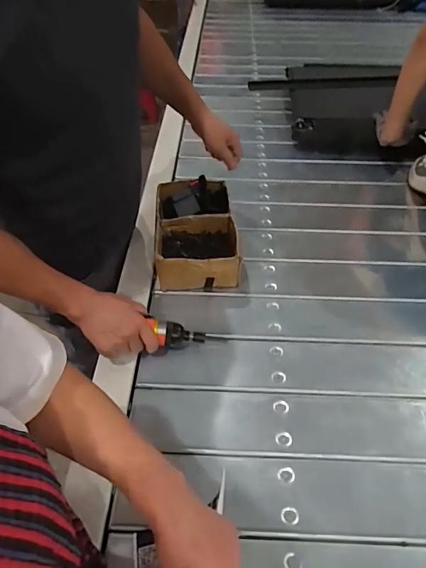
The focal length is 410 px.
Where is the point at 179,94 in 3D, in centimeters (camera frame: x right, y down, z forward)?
(-6.6, -36.9, 80.2)

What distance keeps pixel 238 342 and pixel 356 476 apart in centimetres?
27.0

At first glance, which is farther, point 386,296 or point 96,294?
point 386,296

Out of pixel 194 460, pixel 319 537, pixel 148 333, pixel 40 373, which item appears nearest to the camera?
pixel 40 373

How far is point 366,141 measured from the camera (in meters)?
1.177

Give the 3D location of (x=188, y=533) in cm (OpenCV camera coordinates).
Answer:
(-2.0, 20.9, 34.4)

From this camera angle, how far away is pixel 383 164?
1161mm

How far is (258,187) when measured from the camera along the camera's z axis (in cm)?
108.1

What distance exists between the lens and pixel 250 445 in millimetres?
593

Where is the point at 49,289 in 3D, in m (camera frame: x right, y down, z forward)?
(-0.236, 0.008, 0.593)

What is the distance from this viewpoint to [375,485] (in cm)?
55.8

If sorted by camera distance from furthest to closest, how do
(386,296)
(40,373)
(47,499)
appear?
1. (386,296)
2. (40,373)
3. (47,499)

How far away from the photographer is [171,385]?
0.663m

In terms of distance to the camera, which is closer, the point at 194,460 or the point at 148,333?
the point at 194,460

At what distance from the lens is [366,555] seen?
0.502 metres

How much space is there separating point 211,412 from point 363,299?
377 mm

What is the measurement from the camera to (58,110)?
553mm

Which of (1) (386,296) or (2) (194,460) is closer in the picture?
(2) (194,460)

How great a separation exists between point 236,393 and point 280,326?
15.8 centimetres

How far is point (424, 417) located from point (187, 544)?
17.63 inches

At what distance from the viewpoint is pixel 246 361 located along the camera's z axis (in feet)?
2.277

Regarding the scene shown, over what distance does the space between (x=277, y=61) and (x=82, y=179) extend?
1324mm

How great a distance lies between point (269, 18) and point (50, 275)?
6.794 feet
